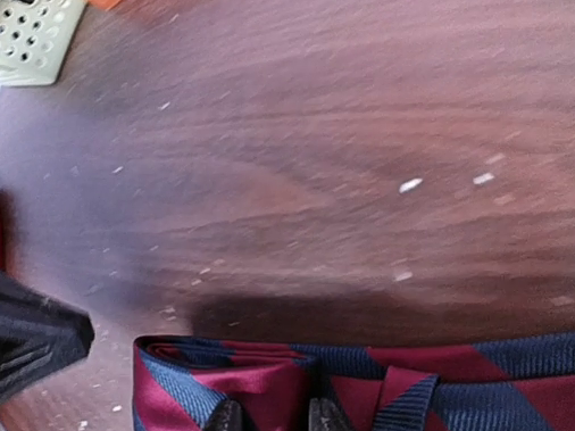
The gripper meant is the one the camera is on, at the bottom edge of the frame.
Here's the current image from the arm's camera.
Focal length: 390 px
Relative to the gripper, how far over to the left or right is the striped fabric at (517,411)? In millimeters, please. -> Right 57 millimeters
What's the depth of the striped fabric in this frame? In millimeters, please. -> 69 millimeters
